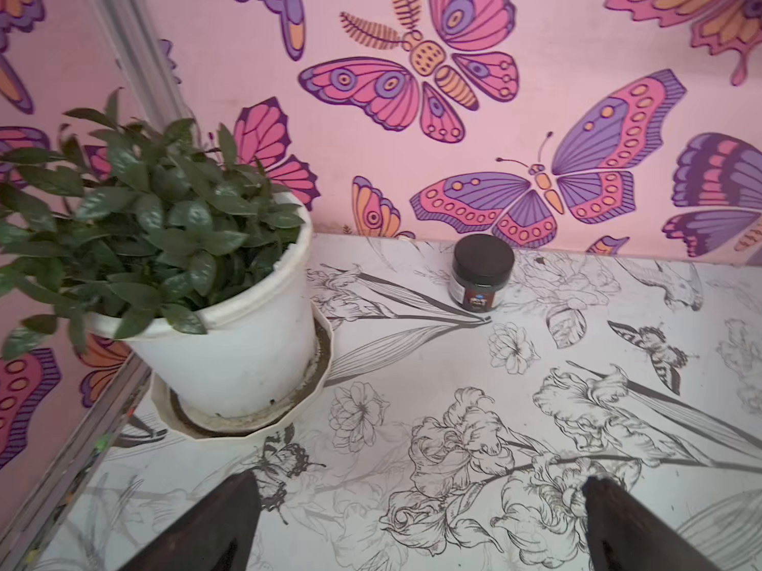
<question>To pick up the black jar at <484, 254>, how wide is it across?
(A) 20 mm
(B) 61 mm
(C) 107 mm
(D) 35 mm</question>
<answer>(B)</answer>
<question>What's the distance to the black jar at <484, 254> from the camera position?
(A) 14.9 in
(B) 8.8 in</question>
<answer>(A)</answer>
